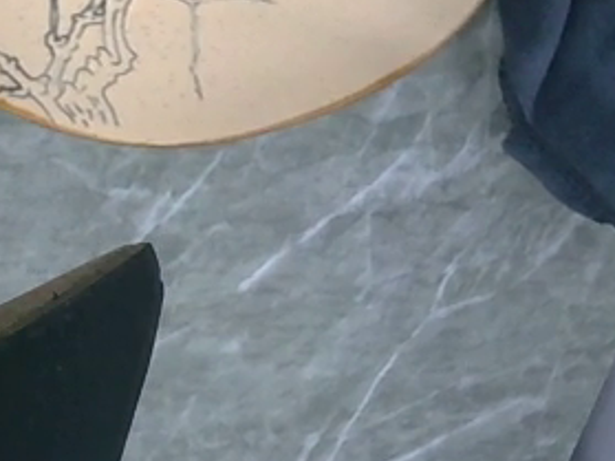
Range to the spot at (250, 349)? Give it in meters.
0.351 m
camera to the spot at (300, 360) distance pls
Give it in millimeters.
361 mm
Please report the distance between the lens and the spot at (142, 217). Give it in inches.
12.2 in
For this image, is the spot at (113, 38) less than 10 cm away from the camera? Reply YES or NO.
NO
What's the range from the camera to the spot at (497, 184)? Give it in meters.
0.340 m
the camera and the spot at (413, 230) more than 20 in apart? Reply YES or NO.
NO
